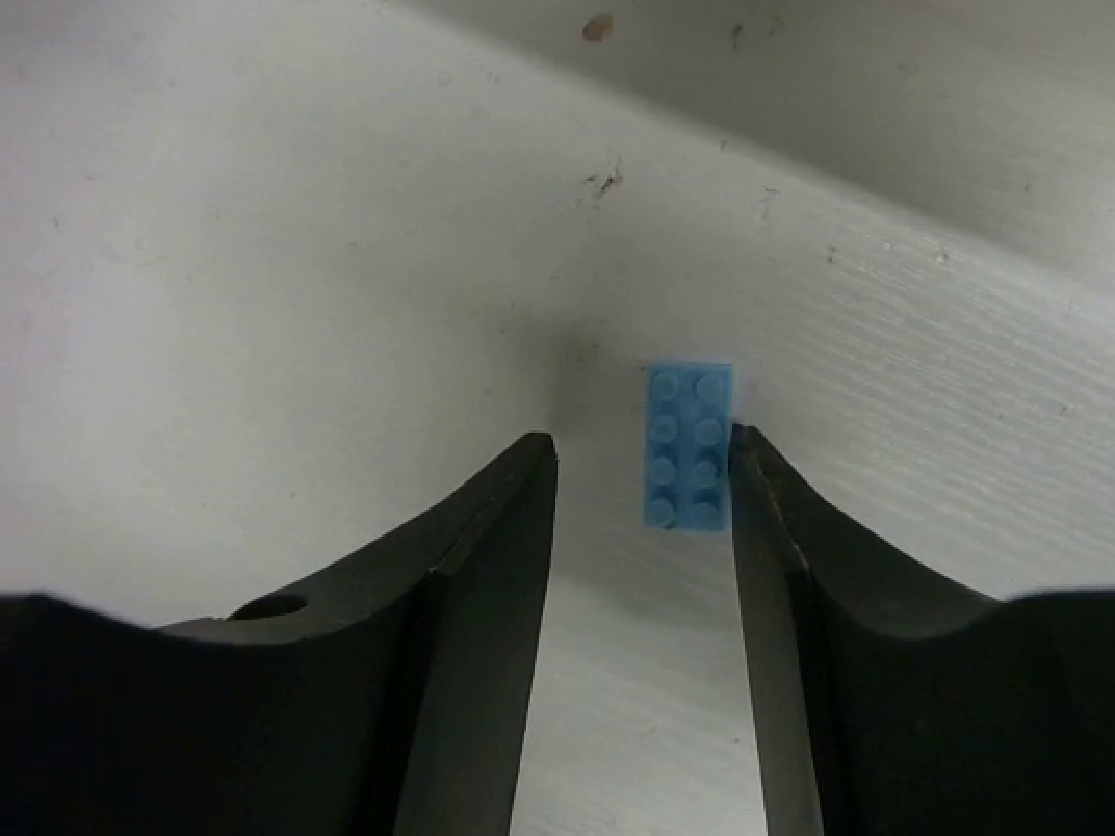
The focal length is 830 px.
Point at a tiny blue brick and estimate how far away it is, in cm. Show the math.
Location: (687, 477)
Edges: (685, 529), (689, 362)
Size in pixels = sqrt((689 - 685)^2 + (529 - 362)^2) = 167 px
Real size ≈ 3.1 cm
Distance from the camera = focal length * real size / size in pixels = 830 * 3.1 / 167 = 15.4 cm
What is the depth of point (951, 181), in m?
0.139
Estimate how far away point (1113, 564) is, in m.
0.146
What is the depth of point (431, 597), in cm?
7.8
